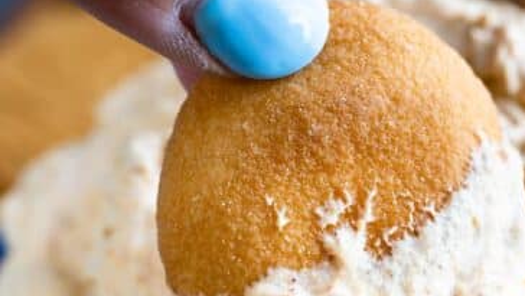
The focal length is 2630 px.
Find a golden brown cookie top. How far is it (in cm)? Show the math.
Location: (316, 153)
Opposite edges: (157, 243), (469, 70)
Size in pixels = √((469 − 157)² + (243 − 70)²) = 357 px
Actual size ≈ 3.8 cm
Distance = focal length × actual size / size in pixels = 2630 × 3.8 / 357 = 28.0 cm
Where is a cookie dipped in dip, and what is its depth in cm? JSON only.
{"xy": [348, 223], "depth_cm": 27.7}
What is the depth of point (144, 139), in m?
0.319
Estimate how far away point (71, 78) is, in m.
0.406
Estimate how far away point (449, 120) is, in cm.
28.0
